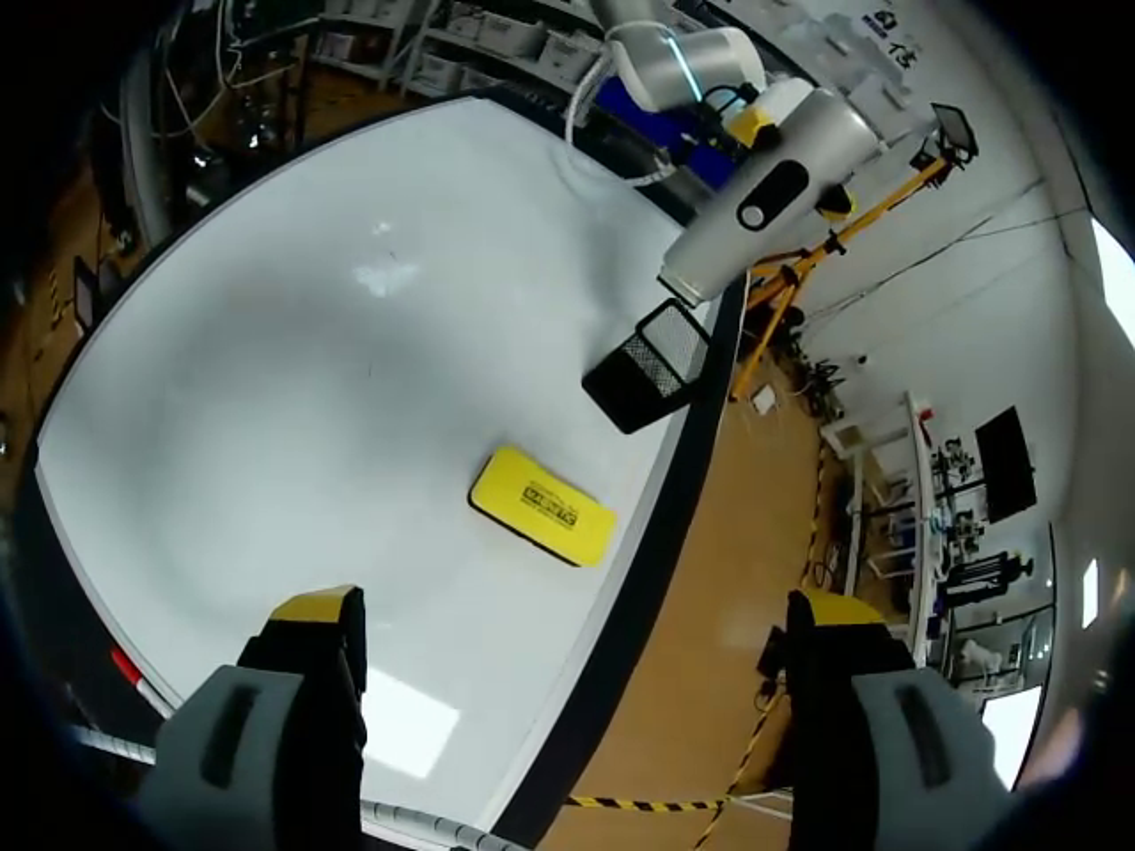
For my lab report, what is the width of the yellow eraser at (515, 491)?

2.0 in

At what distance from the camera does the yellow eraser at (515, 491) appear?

10.5 in

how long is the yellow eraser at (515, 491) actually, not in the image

4.4 in

